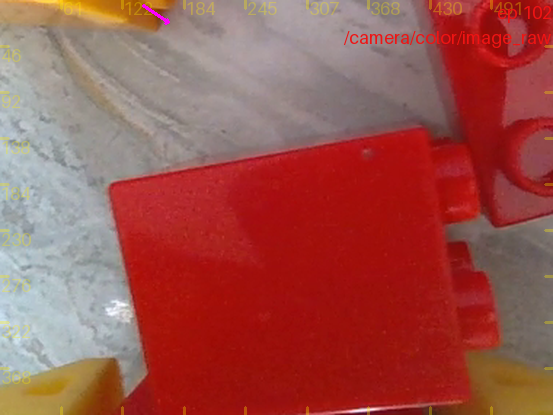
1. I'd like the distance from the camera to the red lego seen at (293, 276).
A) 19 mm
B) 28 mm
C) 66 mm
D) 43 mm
C
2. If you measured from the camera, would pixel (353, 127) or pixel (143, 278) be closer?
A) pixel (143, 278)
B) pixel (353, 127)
A
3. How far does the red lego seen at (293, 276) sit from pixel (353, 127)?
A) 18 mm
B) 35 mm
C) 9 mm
B
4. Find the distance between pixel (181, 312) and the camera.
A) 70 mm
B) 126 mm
A
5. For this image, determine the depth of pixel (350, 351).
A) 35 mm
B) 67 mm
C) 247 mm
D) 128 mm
B
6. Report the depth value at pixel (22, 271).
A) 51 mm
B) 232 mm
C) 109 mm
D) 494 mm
C
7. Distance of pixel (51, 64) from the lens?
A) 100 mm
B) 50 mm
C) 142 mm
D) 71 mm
A
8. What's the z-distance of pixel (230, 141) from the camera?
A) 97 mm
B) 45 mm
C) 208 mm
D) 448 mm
A
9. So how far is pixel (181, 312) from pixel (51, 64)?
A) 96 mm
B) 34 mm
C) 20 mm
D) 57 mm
D
